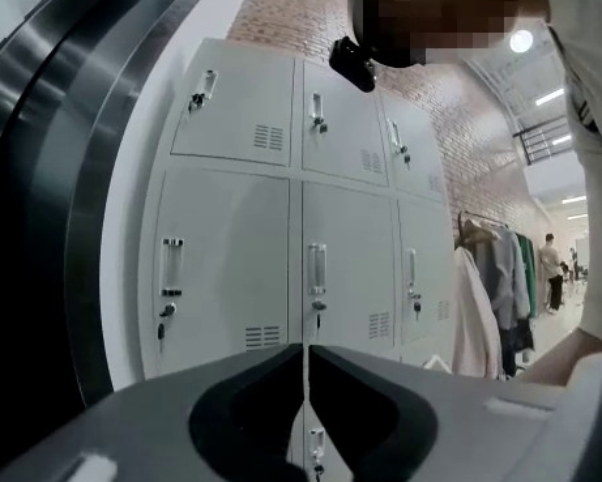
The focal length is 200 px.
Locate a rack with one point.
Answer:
(502, 284)

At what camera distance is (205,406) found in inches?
1.80

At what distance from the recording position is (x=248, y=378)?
63 millimetres

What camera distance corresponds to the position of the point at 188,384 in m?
0.056

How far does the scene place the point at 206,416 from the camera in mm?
42

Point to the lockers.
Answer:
(315, 268)

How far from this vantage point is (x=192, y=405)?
45 mm

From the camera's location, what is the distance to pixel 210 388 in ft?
0.180
